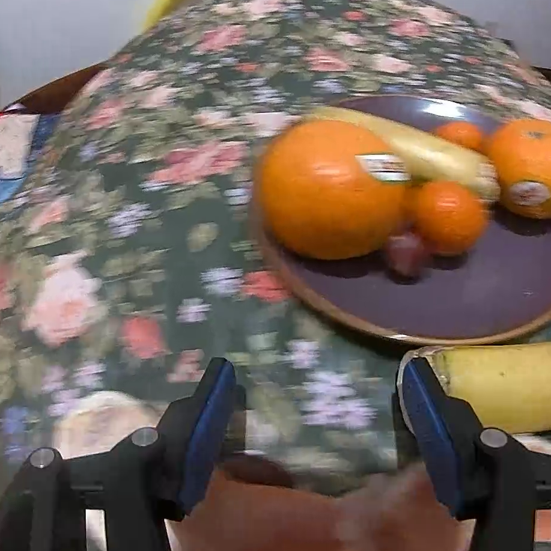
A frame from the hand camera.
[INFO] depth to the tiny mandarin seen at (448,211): 157 mm.
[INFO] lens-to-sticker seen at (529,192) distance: 163 mm.
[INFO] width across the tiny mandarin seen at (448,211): 36 mm.
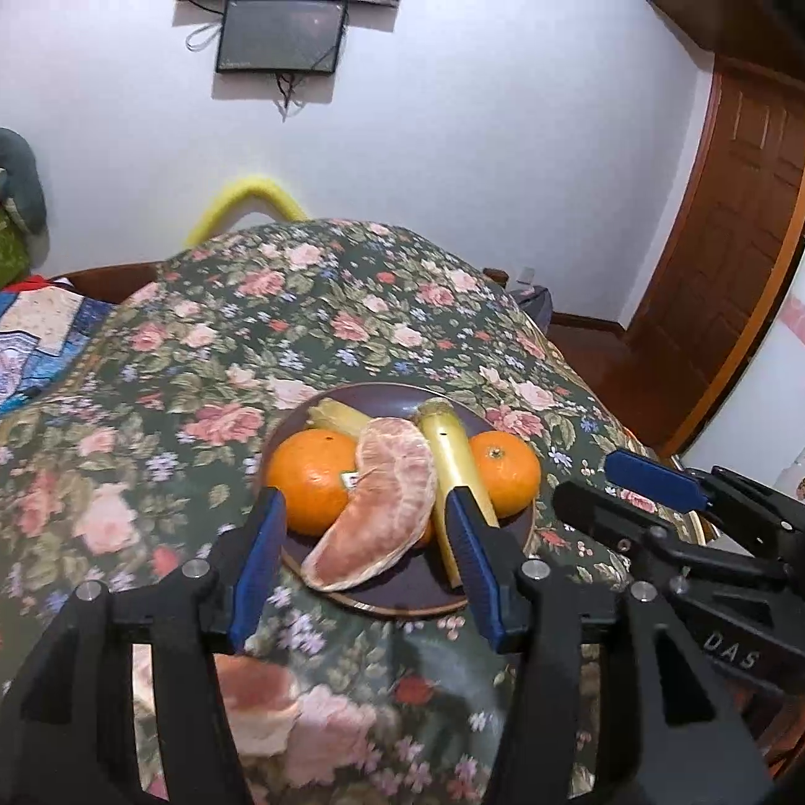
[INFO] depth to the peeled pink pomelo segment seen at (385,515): 188 mm.
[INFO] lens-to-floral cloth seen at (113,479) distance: 210 mm.
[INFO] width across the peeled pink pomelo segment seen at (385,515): 42 mm.
